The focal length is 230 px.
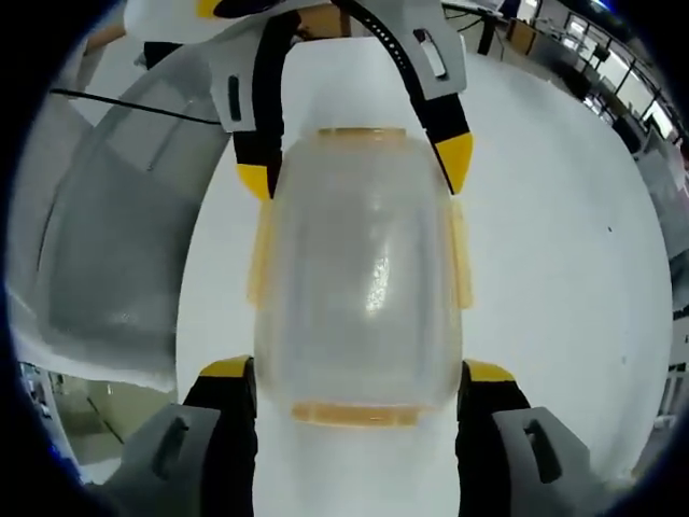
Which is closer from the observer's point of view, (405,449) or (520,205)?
(405,449)

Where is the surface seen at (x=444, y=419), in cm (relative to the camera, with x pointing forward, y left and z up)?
(14.8, -7.6, -13.1)

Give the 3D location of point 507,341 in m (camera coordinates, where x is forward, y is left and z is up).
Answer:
(0.161, -0.138, -0.070)

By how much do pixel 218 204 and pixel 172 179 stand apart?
0.107 meters

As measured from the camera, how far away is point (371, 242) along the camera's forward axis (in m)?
0.171

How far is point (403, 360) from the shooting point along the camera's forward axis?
0.473ft

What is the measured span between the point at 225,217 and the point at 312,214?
111 mm

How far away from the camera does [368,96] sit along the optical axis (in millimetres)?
254

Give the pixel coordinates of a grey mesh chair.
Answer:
(118, 248)

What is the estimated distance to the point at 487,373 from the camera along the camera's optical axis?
8.3 centimetres

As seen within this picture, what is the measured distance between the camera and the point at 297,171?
0.573 ft

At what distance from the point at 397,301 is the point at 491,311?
3.59 inches

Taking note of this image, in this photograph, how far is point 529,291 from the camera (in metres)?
0.172

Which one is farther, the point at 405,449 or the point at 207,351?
the point at 207,351

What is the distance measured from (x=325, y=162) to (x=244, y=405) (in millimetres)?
180

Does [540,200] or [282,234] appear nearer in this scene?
[282,234]

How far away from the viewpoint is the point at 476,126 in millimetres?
233

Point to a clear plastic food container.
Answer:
(361, 291)

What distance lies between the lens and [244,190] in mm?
219
